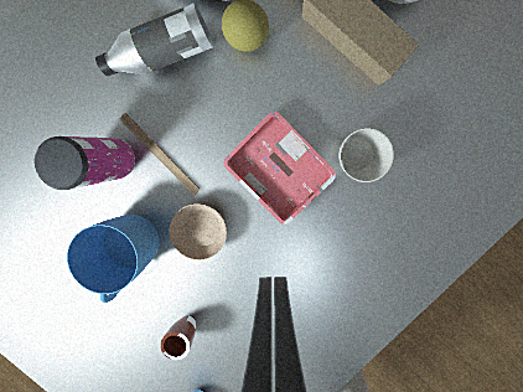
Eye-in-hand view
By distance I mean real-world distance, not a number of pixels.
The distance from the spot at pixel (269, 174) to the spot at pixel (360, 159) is 14 cm.
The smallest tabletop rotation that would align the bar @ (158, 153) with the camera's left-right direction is 46°.
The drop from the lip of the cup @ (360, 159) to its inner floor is 5 cm.
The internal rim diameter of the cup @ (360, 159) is 7 cm.
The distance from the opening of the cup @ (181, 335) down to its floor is 5 cm.
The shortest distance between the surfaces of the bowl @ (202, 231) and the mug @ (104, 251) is 3 cm.
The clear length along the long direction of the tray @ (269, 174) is 13 cm.
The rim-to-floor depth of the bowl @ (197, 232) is 2 cm.
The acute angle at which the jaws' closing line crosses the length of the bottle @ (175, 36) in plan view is 20°.
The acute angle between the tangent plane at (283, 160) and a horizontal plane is 0°.
